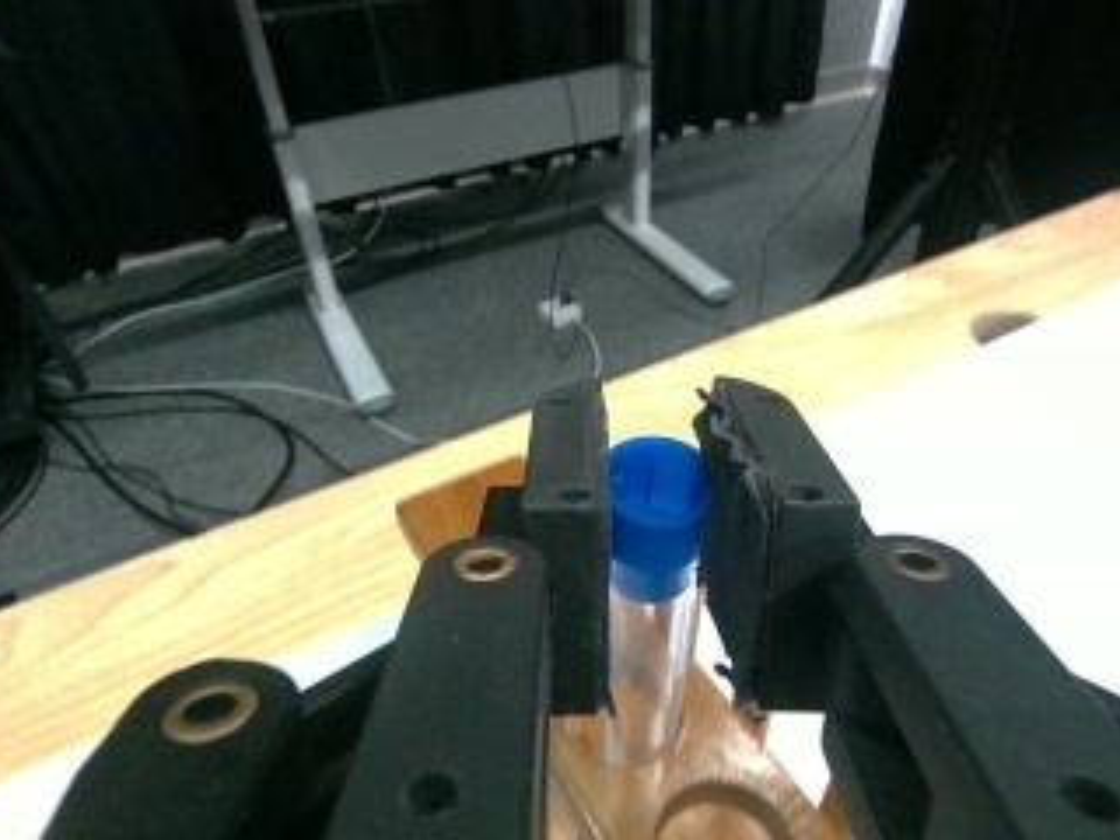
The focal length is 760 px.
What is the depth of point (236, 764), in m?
0.05
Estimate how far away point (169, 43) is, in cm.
161.6
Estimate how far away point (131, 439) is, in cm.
134.8
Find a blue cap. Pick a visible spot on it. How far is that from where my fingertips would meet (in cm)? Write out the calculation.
Where the fingertips would meet: at (654, 464), depth ≈ 11.2 cm
Blue cap: at (659, 477), depth ≈ 9.6 cm
Forward = object depth - fingertip depth = 9.6 - 11.2 = -1.6 cm
Right of the fingertips ≈ -0.1 cm
Down from the fingertips ≈ 0.1 cm
Total distance = √(forward² + right² + down²) = √((-1.6)² + (-0.1)² + 0.1²) = 1.6 cm
